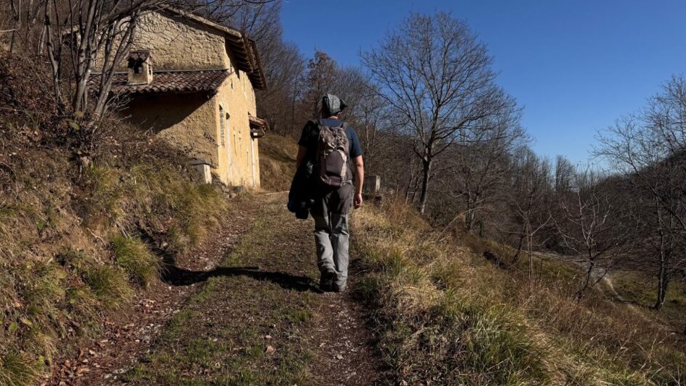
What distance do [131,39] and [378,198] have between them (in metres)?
7.32

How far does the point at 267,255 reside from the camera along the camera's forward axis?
542 cm

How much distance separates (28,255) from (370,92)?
18426 millimetres

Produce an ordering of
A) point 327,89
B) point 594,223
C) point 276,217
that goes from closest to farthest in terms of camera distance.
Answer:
1. point 276,217
2. point 594,223
3. point 327,89

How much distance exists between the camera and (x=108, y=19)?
16.3ft

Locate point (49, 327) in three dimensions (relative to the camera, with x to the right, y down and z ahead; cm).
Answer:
(-221, 101, 275)

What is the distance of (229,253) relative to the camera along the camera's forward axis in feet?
18.4

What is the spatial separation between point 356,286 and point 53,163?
3755 millimetres

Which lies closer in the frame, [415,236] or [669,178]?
[415,236]

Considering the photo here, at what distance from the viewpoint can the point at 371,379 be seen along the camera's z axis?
271 cm

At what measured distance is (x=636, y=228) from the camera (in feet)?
46.3

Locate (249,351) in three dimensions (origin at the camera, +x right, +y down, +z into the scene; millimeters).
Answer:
(-741, 1250, 2908)

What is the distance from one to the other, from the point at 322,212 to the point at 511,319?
1984 millimetres

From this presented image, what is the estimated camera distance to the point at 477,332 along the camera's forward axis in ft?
9.59

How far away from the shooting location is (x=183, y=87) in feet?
33.4

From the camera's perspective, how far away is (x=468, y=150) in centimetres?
2227

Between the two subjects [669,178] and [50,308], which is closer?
[50,308]

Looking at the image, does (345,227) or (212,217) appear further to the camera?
(212,217)

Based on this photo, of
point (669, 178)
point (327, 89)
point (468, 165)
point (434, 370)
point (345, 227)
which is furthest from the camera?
point (327, 89)

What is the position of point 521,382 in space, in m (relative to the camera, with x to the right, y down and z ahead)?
(1.17, 1.24, 2.45)

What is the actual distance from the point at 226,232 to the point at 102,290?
3.53 metres

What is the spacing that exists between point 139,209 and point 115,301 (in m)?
2.14

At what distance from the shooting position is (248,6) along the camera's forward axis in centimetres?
503
